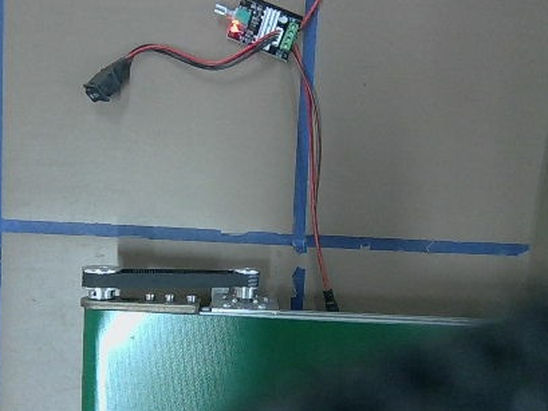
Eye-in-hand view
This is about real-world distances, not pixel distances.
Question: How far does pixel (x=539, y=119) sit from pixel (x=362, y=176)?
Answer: 14.7 centimeters.

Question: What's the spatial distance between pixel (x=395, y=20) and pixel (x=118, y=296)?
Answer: 29.6 centimeters.

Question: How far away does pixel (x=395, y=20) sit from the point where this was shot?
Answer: 49.1 centimeters.

